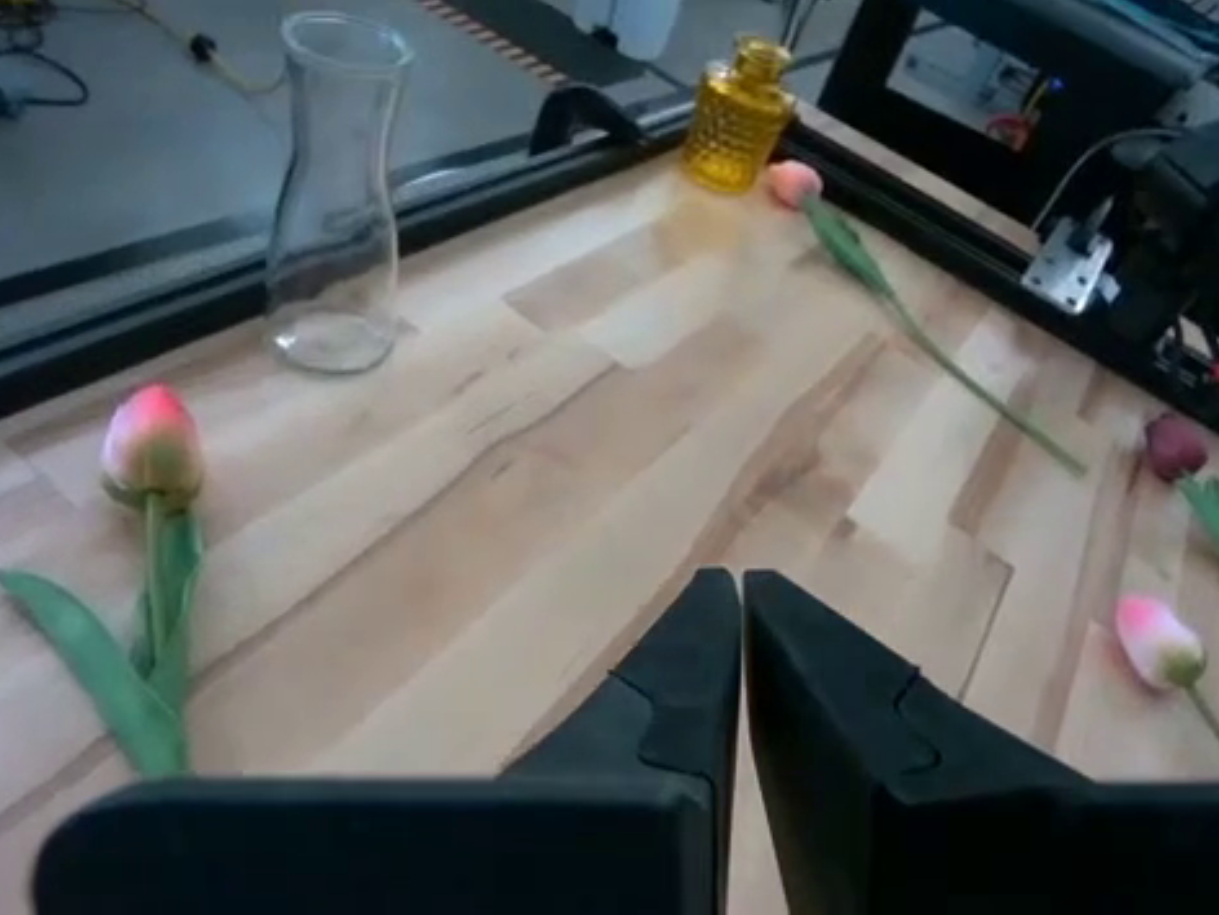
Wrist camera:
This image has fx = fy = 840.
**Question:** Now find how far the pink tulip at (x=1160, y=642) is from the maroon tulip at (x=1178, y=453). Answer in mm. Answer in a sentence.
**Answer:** Measured in 3D, the distance from the maroon tulip at (x=1178, y=453) to the pink tulip at (x=1160, y=642) is 193 mm.

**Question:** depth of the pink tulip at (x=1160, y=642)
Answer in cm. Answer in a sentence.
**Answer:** From the lens, the pink tulip at (x=1160, y=642) is about 39.1 cm away.

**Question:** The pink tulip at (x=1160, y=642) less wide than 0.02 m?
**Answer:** No.

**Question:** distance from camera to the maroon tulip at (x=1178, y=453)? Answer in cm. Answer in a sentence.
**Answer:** From the viewpoint of this photo, the maroon tulip at (x=1178, y=453) is 53.3 cm away.

